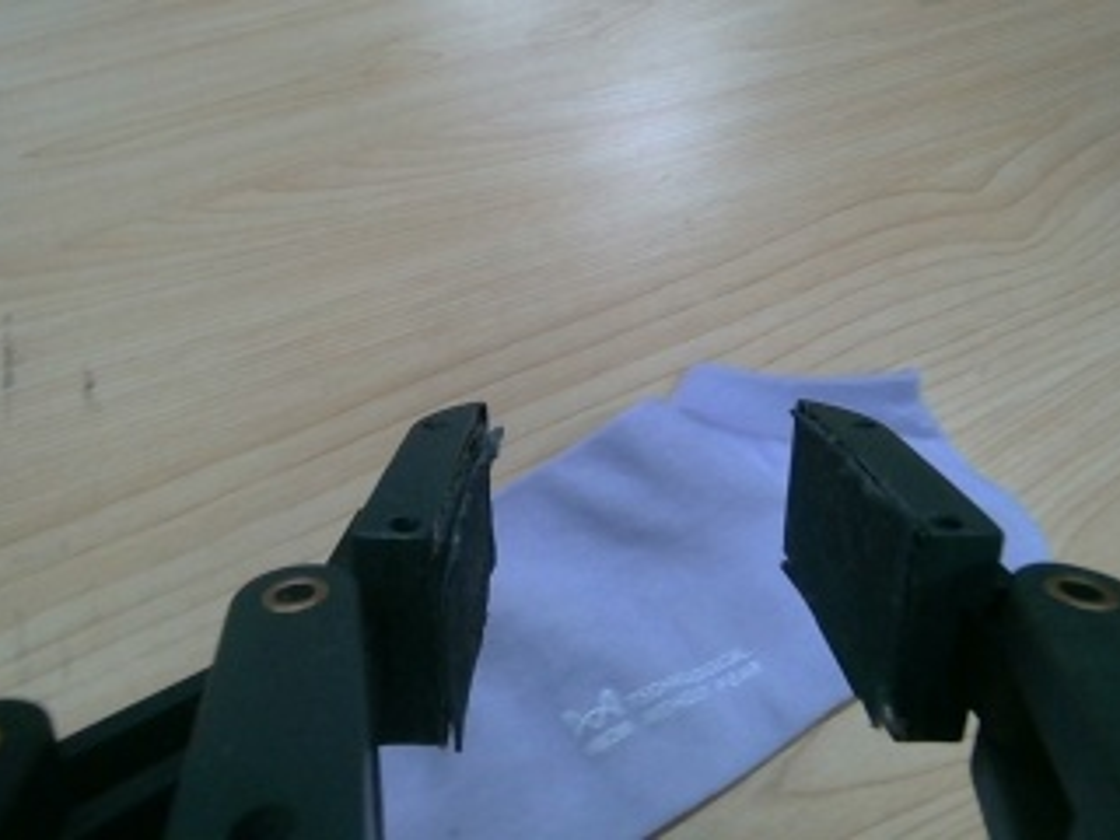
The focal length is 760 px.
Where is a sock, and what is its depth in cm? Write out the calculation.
Position in the image: (659, 670)
Endpoints: (554, 462), (766, 753)
Apparent span = √((766 - 554)² + (753 - 462)²) = 360 px
Real span ≈ 7.8 cm
Distance from the camera = focal length · real span / apparent span = 760 · 7.8 / 360 = 16.5 cm
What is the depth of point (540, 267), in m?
0.237
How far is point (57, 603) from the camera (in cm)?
17.5
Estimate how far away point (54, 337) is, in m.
0.220
